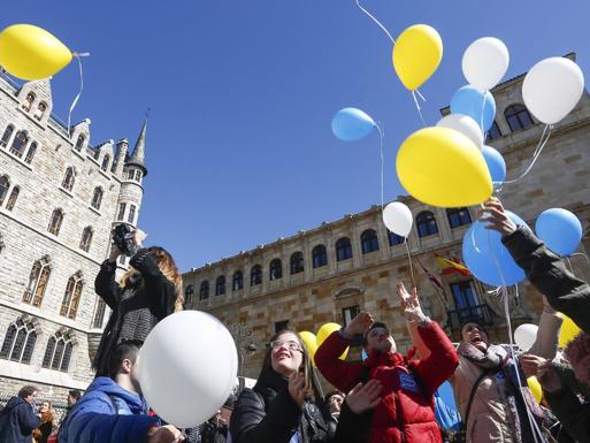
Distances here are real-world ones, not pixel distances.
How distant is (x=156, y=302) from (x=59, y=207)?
1906cm

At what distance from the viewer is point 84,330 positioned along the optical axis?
1746cm

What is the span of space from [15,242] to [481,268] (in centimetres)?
1878

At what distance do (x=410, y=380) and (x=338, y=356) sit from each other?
1.81 feet

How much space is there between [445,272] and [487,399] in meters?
11.2

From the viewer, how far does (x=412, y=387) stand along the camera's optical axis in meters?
2.34

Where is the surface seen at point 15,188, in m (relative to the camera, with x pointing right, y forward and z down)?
(-12.98, 16.30, -1.55)

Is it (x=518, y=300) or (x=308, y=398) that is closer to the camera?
(x=308, y=398)

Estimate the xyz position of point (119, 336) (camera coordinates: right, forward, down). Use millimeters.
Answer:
(-1248, 2454, 821)

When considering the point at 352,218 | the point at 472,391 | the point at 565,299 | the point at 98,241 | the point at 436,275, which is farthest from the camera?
the point at 98,241

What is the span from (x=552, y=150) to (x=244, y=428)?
1524 cm

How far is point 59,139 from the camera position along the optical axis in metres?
19.1

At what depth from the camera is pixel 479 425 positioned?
257 cm

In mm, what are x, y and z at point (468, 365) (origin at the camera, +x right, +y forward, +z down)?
(1536, 2860, 1268)

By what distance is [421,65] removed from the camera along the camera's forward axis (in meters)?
3.80

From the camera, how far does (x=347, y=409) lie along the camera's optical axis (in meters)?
1.73

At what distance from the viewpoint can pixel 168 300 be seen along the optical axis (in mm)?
2738

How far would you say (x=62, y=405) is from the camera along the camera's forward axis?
1424 cm

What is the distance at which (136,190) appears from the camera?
74.5 ft

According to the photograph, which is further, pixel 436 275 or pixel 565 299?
pixel 436 275

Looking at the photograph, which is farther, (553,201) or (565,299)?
(553,201)

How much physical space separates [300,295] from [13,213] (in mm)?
13653

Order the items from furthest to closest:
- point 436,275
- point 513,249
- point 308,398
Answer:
1. point 436,275
2. point 308,398
3. point 513,249
